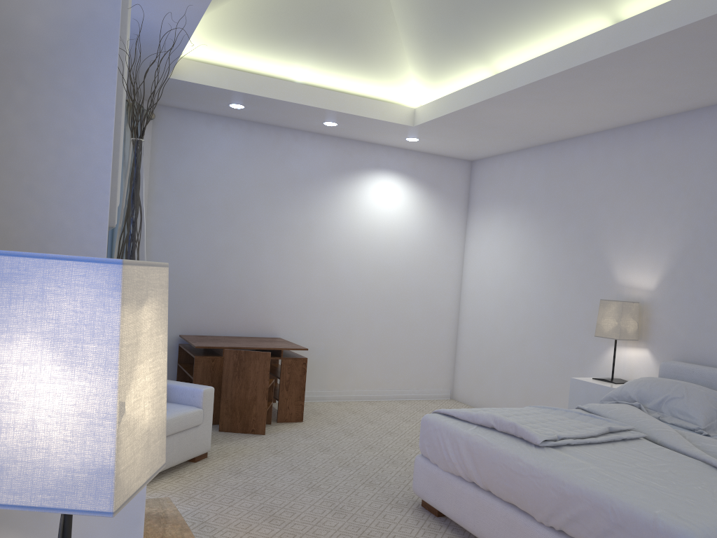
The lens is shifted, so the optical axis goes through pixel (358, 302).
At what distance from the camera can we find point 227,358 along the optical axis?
4527 mm

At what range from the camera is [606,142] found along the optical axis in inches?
191

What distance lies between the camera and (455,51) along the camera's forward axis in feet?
14.6

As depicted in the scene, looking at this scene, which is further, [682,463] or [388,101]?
[388,101]

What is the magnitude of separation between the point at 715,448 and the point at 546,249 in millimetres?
2807

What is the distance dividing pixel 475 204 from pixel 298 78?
7.77 ft

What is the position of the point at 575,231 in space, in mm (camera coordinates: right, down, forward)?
(1782, -580, 5083)

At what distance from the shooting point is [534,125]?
488cm

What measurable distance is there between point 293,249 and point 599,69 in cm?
303

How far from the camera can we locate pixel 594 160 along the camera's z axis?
4945 millimetres

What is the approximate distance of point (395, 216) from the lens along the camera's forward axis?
613 cm

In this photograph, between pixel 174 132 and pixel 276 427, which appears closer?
pixel 276 427

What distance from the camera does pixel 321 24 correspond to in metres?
4.45

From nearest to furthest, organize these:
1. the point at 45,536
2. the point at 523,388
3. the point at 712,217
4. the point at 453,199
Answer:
the point at 45,536 → the point at 712,217 → the point at 523,388 → the point at 453,199

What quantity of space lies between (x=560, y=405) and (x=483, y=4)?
3126 mm

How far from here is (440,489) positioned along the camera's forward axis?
10.2 feet

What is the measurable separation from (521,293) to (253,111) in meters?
2.84

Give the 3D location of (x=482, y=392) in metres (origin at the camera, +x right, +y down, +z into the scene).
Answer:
(1.22, 0.89, 6.09)

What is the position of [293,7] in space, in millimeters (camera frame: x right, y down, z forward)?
(-448, -2041, 4291)

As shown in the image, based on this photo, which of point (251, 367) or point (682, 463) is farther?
point (251, 367)

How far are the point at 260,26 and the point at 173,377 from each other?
2.90 metres

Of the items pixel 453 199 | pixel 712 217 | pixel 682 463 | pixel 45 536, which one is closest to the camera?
pixel 45 536

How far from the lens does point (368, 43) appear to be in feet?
15.3
